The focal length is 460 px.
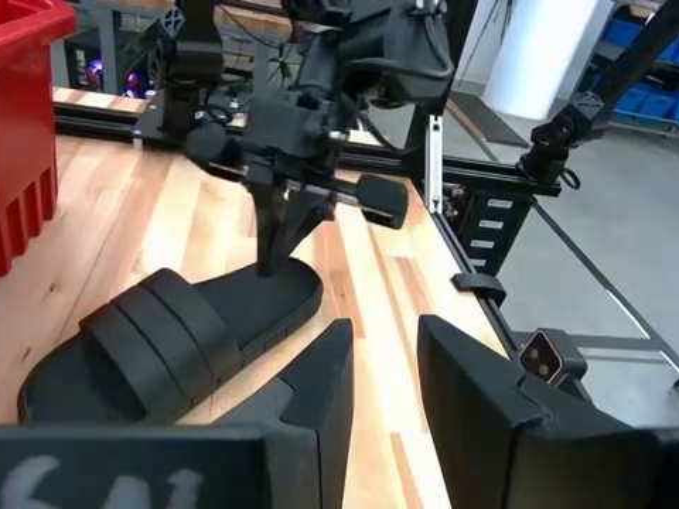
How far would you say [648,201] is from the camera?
3.541m

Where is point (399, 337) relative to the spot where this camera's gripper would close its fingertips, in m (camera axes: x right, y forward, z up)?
(0.046, 0.335, -0.060)

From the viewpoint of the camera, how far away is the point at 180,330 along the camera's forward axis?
33.0 cm

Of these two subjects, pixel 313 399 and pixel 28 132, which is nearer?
pixel 313 399

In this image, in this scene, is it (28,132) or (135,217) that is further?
(135,217)

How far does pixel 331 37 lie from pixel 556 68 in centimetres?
455.1

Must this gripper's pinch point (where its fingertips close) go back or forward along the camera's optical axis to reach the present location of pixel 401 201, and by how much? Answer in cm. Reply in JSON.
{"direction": "forward", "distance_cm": 23.7}

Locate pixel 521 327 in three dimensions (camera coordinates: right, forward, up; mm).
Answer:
(786, 1954, -315)

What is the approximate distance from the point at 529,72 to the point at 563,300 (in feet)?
9.261

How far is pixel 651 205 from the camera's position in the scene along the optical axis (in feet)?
11.374

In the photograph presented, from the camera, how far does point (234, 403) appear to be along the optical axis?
1.139 feet

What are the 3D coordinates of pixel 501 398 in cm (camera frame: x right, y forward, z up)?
(2.3, 6.5, -2.1)

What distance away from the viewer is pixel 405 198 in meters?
0.349

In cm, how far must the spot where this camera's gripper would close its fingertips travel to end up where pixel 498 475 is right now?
4.9

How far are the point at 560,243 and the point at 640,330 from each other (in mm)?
716

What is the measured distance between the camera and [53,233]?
18.40 inches

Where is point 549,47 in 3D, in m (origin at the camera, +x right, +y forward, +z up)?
(1.872, 4.027, 1.844)

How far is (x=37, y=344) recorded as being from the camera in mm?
358

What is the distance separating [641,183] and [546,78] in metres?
1.265

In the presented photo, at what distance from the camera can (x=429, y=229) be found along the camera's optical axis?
0.630 m

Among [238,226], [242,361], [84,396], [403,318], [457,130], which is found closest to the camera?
[84,396]

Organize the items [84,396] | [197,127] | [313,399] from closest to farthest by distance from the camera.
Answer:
[313,399]
[84,396]
[197,127]

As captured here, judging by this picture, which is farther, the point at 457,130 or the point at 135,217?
the point at 457,130

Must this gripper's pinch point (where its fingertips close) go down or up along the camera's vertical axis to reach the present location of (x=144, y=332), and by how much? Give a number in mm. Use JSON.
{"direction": "down", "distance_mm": 35}

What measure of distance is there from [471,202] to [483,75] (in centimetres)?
421.7

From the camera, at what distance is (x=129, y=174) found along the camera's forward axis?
59.2cm

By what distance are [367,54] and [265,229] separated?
154mm
